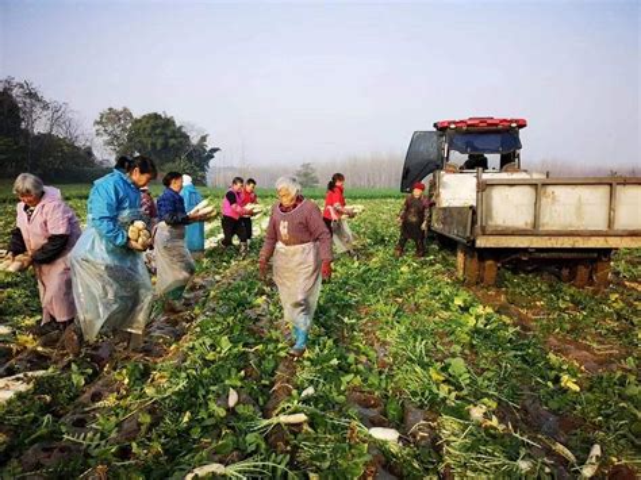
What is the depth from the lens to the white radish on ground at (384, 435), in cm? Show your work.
Edges: (368, 432), (400, 436)
Real size across the line of sight ≈ 20.5 cm
Size in the image = √((400 - 368)² + (436 - 432)²) = 32 px
Focal length ≈ 470 px
Distance from the camera = focal length × real size / size in the image = 470 × 20.5 / 32 = 301.1 cm
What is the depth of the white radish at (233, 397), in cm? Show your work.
Edges: (233, 388), (230, 408)
Real size across the line of sight ≈ 15.1 cm
Size in the image = √((233 - 230)² + (408 - 388)²) = 20 px
Distance from the camera = focal length × real size / size in the image = 470 × 15.1 / 20 = 354.9 cm
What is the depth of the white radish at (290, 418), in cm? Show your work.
Edges: (276, 420), (308, 417)
Real size across the line of sight ≈ 21.0 cm
Size in the image = √((308 - 276)² + (420 - 417)²) = 32 px
Distance from the camera = focal length × real size / size in the image = 470 × 21.0 / 32 = 308.4 cm
